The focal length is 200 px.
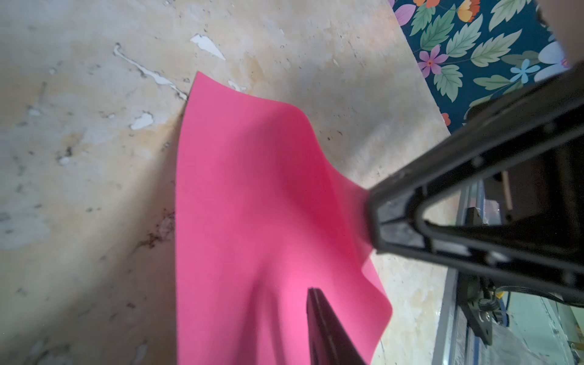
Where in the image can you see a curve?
(253,189)

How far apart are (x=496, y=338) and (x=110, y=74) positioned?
44.1cm

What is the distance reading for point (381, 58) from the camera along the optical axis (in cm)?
30.9

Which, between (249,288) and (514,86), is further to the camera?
(514,86)

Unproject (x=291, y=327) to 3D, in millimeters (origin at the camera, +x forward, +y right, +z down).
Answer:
(105, 5, 69)

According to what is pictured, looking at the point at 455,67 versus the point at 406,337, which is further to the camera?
the point at 455,67

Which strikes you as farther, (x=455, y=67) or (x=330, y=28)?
(x=455, y=67)

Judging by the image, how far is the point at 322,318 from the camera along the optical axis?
74mm

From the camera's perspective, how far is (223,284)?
0.094 metres

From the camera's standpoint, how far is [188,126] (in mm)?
106

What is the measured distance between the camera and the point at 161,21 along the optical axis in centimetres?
11.3

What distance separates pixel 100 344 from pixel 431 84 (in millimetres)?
685

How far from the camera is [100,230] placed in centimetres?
7.7

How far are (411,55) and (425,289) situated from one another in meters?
0.420

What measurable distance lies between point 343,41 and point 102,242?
0.283m

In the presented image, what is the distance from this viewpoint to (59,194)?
0.240 feet

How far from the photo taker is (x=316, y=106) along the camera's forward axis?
0.178 m

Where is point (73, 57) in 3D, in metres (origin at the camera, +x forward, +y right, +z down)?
(0.085, -0.088, -0.050)
